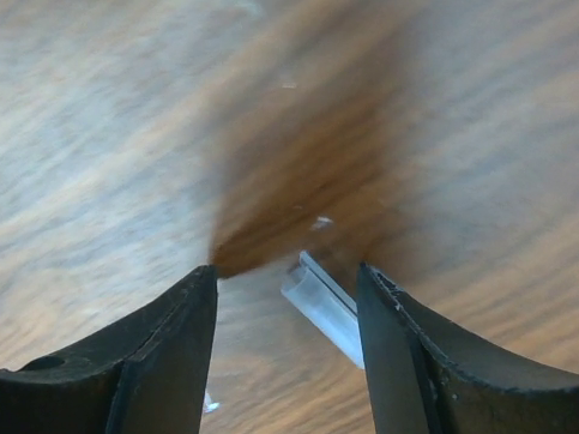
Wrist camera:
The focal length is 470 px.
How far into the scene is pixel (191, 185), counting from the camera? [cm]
14.2 cm
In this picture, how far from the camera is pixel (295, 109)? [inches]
5.1 in
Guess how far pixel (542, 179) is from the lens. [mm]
136 mm
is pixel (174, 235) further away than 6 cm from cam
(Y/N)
Y
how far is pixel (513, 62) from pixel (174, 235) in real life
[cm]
10.9 cm
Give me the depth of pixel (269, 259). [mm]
152 mm
